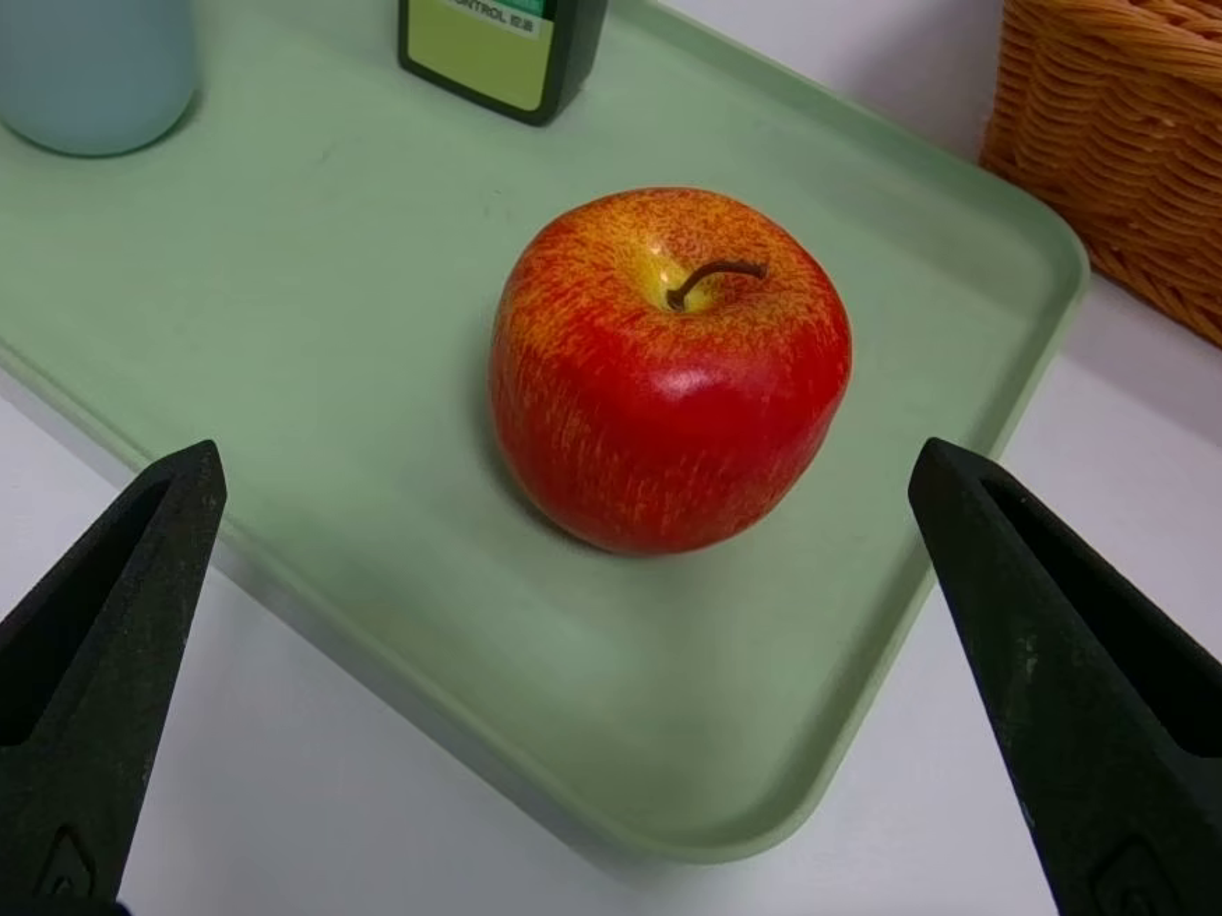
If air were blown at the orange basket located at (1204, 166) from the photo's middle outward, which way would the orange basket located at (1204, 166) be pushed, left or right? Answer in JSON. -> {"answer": "right"}
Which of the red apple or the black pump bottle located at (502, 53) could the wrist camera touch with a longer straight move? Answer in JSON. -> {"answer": "the black pump bottle"}
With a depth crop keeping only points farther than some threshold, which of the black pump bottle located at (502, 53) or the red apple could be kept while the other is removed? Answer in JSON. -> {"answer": "the black pump bottle"}
